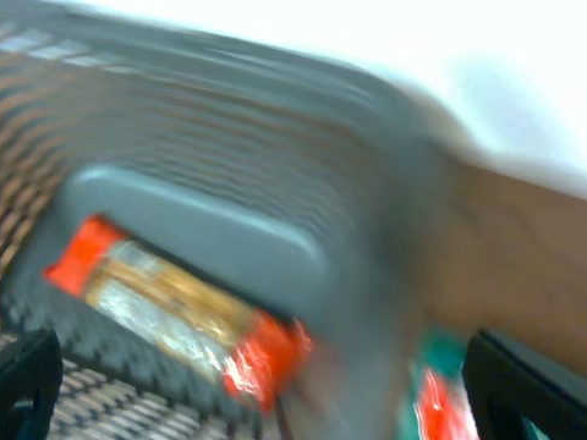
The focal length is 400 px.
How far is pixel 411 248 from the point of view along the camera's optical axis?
505 mm

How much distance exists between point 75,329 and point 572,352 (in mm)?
572

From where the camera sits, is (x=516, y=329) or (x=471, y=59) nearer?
(x=471, y=59)

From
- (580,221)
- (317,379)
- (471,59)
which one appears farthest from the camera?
(580,221)

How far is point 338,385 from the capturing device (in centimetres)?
45.4

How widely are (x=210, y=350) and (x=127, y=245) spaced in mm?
168

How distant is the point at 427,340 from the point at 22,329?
471 millimetres

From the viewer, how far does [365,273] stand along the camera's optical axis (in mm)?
497

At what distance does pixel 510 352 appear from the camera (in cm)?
8.5

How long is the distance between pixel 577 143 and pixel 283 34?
37.4cm

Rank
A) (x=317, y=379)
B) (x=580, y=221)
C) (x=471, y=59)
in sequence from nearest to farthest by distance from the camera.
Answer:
(x=471, y=59)
(x=317, y=379)
(x=580, y=221)

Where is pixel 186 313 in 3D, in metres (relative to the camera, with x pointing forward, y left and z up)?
(0.452, 0.124, -0.108)

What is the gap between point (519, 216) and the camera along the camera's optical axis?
0.522 m

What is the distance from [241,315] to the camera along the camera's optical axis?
17.92 inches

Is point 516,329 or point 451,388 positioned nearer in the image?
point 451,388

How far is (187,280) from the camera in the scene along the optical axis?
46.9cm

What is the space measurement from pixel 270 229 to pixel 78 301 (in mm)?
248

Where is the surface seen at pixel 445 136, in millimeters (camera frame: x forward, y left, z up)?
(548, -205, 113)

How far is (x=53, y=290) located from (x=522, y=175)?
617 millimetres

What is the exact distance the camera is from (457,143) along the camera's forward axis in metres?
0.555

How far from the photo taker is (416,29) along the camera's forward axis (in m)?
0.407

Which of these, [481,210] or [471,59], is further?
[481,210]

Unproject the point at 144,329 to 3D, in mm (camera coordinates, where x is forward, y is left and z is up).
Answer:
(447, 172, -126)
